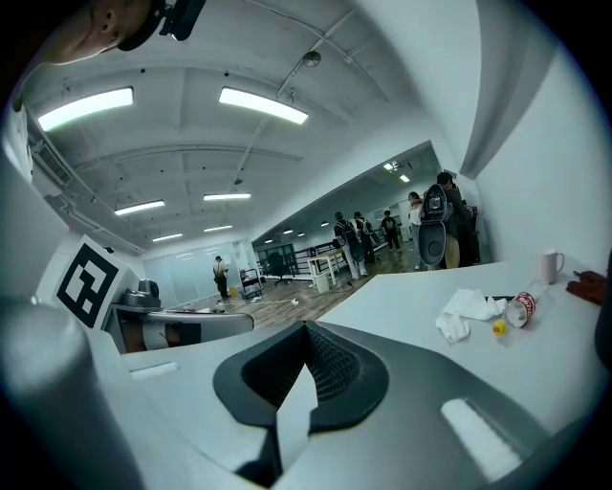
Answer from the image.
When the spot at (288, 248) and the spot at (282, 290) are compared by camera distance, the farther is the spot at (288, 248).
The Euclidean distance from the spot at (288, 248) to the spot at (200, 179) measures 3.55 metres.
Depth-wise, the spot at (239, 148) exceeds the spot at (382, 152) by 0.37 metres.
The camera is separated from the spot at (178, 212) by 3.85 metres.
Going straight from the spot at (178, 212) to the spot at (382, 152) covers 5.88 metres.
From where the picture was taken, the spot at (182, 218) is about 4.19 metres away.
Measured from the camera, the spot at (200, 179) is 3.00 metres away.
